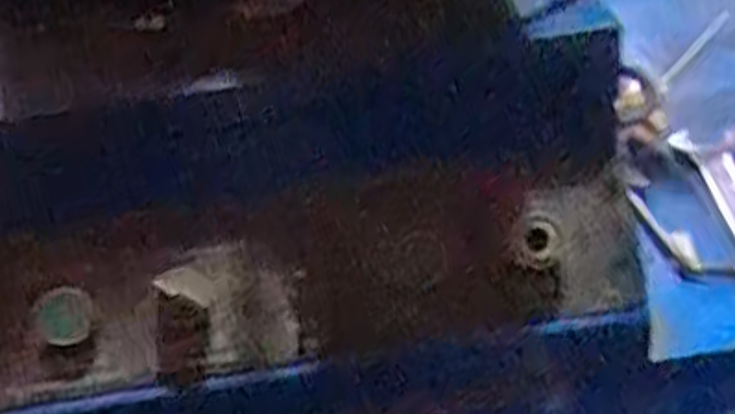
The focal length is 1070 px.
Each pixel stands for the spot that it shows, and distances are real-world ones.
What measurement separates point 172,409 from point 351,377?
92mm

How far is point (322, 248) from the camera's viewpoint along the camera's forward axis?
0.52 metres

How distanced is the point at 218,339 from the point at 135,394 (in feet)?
0.17

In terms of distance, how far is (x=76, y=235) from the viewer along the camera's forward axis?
568 millimetres

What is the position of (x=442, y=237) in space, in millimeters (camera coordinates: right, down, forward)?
(37, 15, 534)

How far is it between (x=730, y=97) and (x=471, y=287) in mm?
351

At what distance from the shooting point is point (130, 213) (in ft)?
1.82

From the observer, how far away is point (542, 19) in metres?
0.53

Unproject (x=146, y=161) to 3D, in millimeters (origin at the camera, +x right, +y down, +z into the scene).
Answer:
(-109, -22, 529)

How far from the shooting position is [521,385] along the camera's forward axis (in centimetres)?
54.9

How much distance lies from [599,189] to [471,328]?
9.6 cm

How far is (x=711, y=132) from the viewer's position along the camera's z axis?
2.463ft

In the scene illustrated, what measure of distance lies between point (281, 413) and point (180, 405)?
0.169ft

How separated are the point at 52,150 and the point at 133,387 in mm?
126

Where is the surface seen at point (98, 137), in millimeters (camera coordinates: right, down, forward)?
(-133, -34, 528)

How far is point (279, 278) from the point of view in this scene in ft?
1.71

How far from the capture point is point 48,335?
522mm

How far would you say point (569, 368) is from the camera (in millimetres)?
550
